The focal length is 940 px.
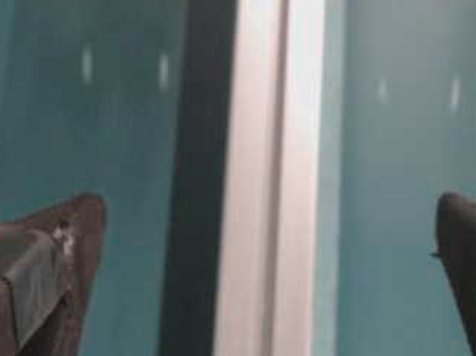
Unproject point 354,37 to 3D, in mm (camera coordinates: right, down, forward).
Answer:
(48, -58, 383)

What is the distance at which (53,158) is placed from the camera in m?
0.361

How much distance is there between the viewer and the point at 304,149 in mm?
321

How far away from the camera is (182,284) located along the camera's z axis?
0.346m

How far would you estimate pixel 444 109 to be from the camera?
37.2 cm

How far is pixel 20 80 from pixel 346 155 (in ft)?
0.432

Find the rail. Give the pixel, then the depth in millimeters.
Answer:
(274, 189), 317 millimeters

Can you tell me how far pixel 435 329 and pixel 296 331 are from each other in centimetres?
6.8

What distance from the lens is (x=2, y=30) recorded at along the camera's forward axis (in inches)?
15.00

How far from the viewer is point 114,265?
349mm

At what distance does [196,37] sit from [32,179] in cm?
8.5

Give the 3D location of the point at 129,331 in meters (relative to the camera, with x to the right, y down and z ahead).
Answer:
(-0.039, 0.055, 0.341)

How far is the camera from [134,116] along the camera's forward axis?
367 mm

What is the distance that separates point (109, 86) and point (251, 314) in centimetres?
11.8

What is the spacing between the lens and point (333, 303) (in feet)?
1.124
